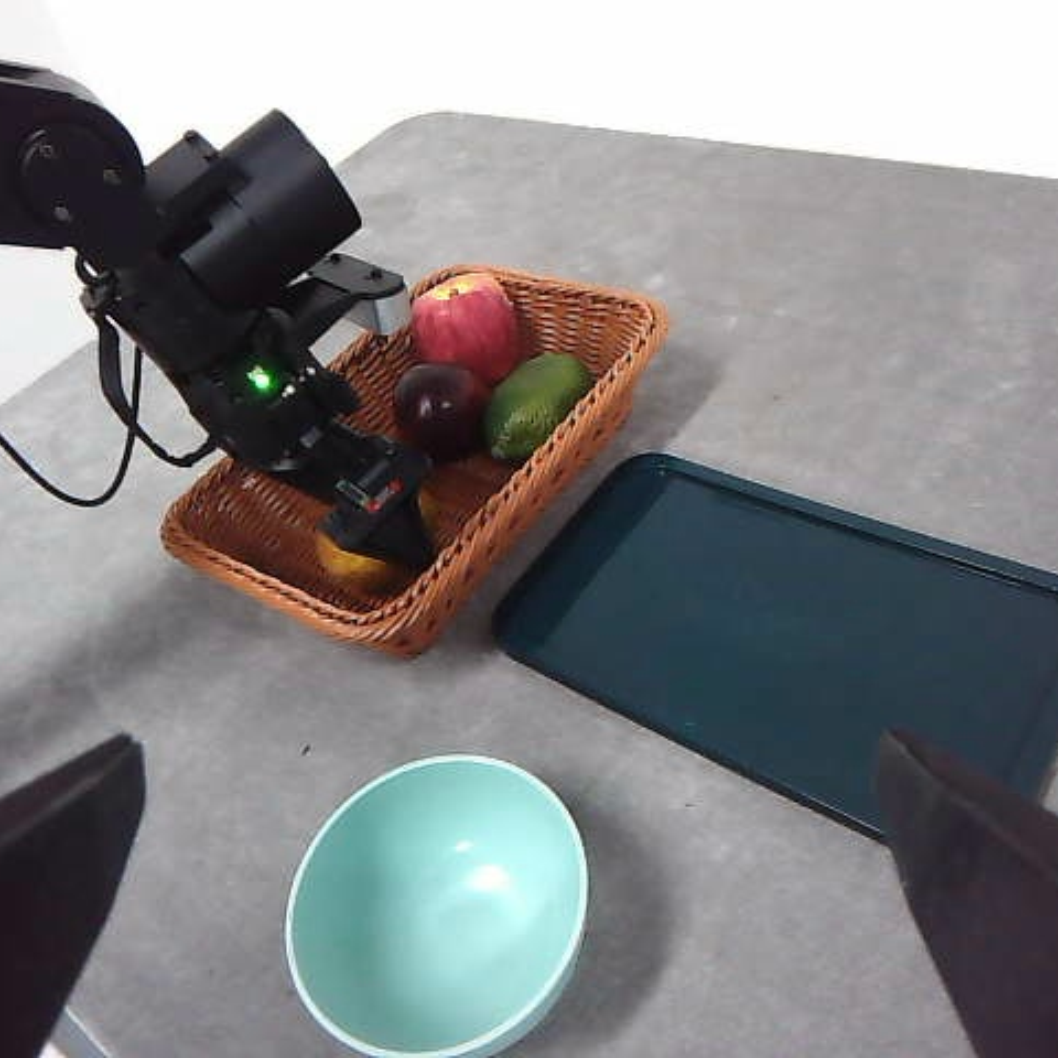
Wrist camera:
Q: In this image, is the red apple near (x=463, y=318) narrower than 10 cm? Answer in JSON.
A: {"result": true}
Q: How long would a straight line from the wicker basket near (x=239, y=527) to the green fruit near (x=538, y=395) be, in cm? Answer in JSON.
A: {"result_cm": 19.7}
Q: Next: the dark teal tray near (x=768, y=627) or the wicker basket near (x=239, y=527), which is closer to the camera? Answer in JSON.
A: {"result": "dark teal tray"}
